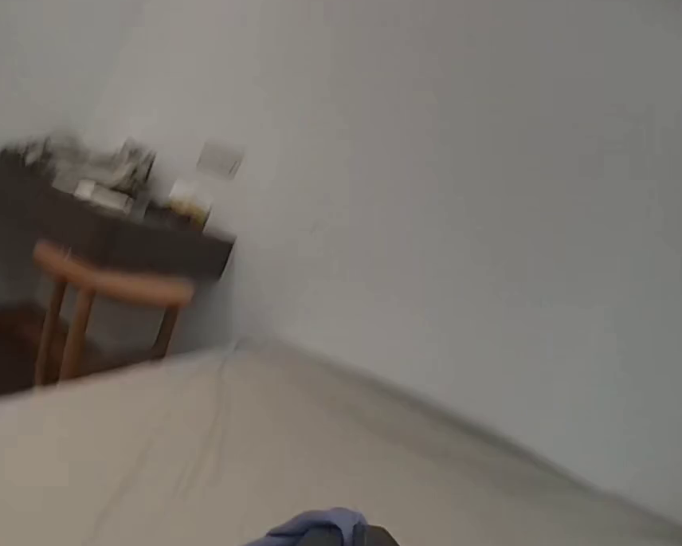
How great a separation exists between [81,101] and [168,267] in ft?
3.444

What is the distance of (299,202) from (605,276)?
1.012m

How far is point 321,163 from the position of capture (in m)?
1.501

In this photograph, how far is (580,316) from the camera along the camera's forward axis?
1.262 m

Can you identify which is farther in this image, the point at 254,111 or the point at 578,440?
the point at 254,111

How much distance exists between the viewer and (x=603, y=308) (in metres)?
1.242

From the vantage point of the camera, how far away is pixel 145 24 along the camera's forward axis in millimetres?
1731

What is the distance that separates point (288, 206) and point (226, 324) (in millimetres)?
467

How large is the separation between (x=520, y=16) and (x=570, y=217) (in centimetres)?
72.5

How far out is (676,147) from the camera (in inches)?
46.97

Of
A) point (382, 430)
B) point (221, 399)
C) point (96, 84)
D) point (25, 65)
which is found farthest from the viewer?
point (96, 84)

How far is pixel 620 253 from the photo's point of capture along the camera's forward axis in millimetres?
1237

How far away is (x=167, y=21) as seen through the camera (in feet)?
5.581

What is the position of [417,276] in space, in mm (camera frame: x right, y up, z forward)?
(237, -10, 1402)

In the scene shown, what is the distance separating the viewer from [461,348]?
135.4 cm

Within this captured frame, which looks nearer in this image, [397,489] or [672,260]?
[397,489]

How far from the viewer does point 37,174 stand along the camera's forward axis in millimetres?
1188

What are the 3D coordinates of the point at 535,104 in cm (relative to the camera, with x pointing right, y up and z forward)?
(61.7, 55.8, 132.4)

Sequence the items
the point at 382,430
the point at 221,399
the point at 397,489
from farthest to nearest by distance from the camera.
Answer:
1. the point at 382,430
2. the point at 221,399
3. the point at 397,489

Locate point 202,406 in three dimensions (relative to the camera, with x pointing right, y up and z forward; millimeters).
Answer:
(-268, -251, 817)

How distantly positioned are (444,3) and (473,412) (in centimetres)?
139.7

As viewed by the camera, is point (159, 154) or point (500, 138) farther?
point (159, 154)

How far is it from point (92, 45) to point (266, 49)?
78.8 cm
